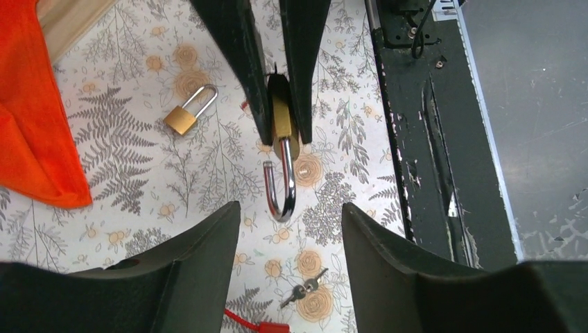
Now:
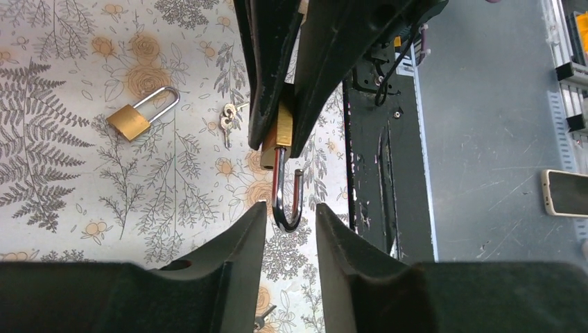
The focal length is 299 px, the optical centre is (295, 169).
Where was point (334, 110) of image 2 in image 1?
[367, 74]
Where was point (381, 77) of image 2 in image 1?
[413, 28]
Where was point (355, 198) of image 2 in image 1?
[400, 158]
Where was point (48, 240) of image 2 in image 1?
[135, 221]
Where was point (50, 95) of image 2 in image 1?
[123, 110]
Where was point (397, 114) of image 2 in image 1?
[440, 63]
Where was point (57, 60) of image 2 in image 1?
[124, 82]
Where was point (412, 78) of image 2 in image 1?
[455, 21]
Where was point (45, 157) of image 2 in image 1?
[125, 158]
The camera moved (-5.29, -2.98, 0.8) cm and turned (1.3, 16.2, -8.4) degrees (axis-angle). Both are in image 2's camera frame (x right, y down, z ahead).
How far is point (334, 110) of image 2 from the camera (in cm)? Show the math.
In image 1: (367, 74)
Lens distortion: small
Without the rotation = (367, 74) rotated by (-1.3, -16.2, 8.4) degrees = (293, 89)
Parallax in x = 293 - 334 = -41 px
Pixels from centre = 293 - 295 = -2 px
Depth = (focal length × move right - pixels from centre × move ahead) / parallax = (299 × (-5.29) - (-2) × 0.8) / (-41) = (-1581.71 - (-1.6)) / (-41) = -1580.11 / (-41) = 38.5 cm
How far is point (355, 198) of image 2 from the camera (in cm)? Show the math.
In image 1: (400, 158)
Lens distortion: small
Without the rotation = (400, 158) rotated by (-1.3, -16.2, 8.4) degrees = (312, 174)
Parallax in x = 312 - 355 = -43 px
Pixels from centre = 312 - 295 = 17 px
Depth = (focal length × move right - pixels from centre × move ahead) / parallax = (299 × (-5.29) - 17 × 0.8) / (-43) = (-1581.71 - 13.6) / (-43) = -1595.31 / (-43) = 37.1 cm
